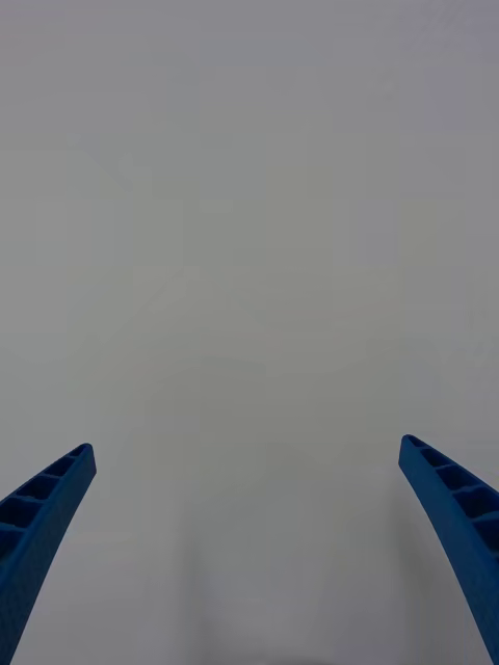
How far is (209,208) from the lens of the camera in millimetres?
261

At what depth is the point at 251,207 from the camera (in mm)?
256

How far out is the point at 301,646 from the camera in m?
0.216

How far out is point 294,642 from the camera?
0.713 feet
